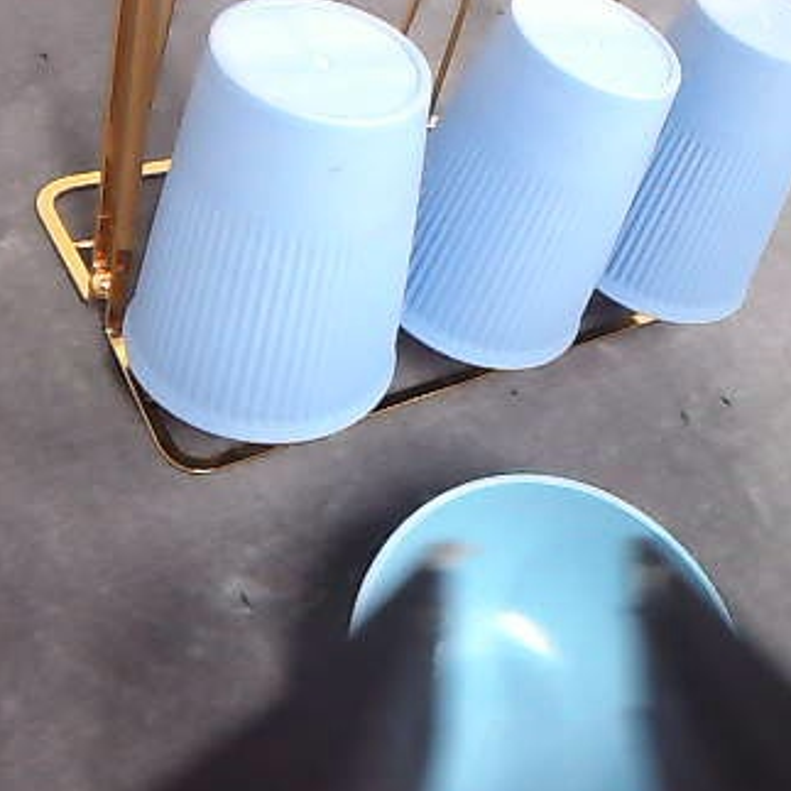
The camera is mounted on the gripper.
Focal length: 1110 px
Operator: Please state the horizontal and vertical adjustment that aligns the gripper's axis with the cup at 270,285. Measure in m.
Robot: 0.071 m left; 0.023 m down.
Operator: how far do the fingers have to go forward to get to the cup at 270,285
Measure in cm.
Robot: 16.4 cm.
